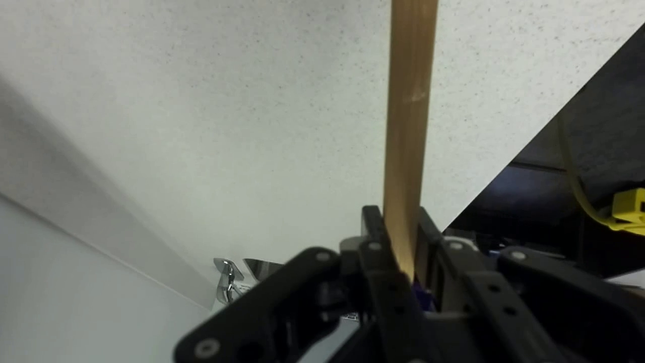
The camera's distance to the handle near x=410, y=100 comes out to 0.121 m.
The depth at point x=349, y=156 is 0.427 m.
Comparing how far point x=417, y=180 and point x=181, y=125 are from the camera, the farther is point x=181, y=125.
When point x=327, y=257 and point x=177, y=243 are compared by camera distance, the farther is point x=177, y=243.
Point x=177, y=243 lies at a distance from the handle near x=410, y=100 of about 0.910 m.
Point x=324, y=267 appears at a camera distance of 0.114 m.
Point x=38, y=149 sits 0.550 m from the camera.
